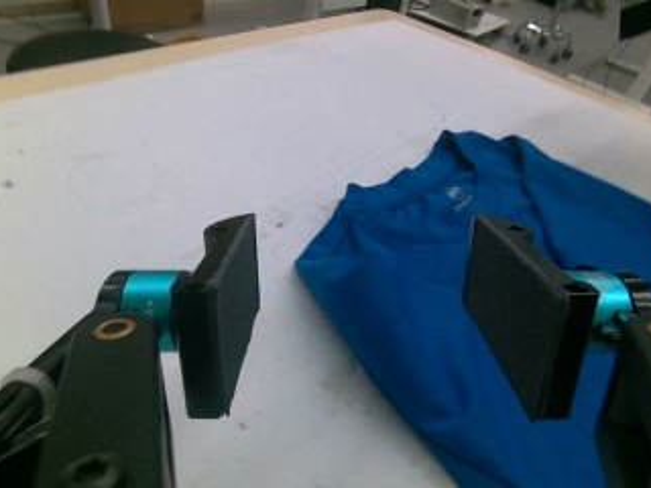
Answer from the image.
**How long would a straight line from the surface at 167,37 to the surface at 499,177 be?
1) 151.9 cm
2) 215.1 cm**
2

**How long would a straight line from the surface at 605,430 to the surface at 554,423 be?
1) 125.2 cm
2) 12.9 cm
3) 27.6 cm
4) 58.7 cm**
2

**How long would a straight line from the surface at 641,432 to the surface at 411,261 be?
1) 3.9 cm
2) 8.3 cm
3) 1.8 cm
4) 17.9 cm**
4

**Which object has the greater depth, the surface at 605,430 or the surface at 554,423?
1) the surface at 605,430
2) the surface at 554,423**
2

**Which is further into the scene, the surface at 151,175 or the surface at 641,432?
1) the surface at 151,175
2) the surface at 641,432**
1

